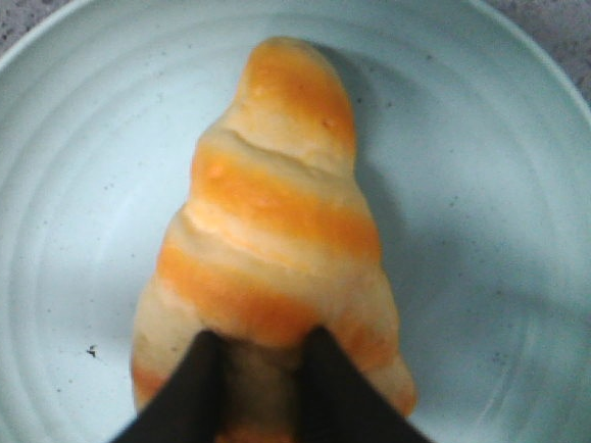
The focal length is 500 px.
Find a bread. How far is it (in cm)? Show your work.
Location: (269, 252)
Opposite edges: (141, 296), (379, 242)
Apparent size = sqrt((379 - 141)^2 + (296 - 242)^2) = 244 px
Actual size: about 6.1 cm
Distance = focal length * actual size / apparent size = 500 * 6.1 / 244 = 12.5 cm
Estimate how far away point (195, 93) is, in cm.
14.6
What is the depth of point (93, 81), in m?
0.139
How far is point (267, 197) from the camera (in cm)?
11.5
